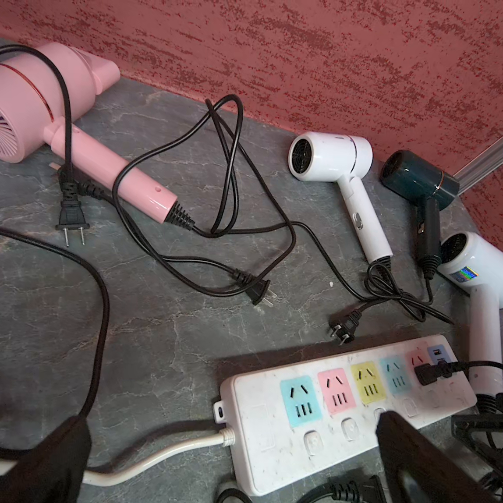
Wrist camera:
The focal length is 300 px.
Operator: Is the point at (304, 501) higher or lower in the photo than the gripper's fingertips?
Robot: lower
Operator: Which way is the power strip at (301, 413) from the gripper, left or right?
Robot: right
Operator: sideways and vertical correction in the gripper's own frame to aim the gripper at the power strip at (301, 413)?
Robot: 58 millimeters right, then 131 millimeters down
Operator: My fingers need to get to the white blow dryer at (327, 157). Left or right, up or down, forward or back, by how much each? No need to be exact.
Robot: 136 millimeters right, then 21 millimeters up, then 375 millimeters forward
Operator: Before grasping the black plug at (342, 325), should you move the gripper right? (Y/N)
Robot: Y
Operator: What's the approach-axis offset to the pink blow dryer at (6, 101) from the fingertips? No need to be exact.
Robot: 210 millimeters
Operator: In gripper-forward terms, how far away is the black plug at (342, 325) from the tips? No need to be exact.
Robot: 203 millimeters
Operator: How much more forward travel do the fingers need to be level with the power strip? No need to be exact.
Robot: 105 millimeters
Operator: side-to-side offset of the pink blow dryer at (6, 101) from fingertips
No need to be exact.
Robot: 186 millimeters left
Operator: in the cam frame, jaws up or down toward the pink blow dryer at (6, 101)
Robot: up
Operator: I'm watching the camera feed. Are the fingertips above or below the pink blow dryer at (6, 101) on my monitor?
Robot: below
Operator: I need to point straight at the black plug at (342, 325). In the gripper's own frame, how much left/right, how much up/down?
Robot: 123 millimeters right, then 122 millimeters down
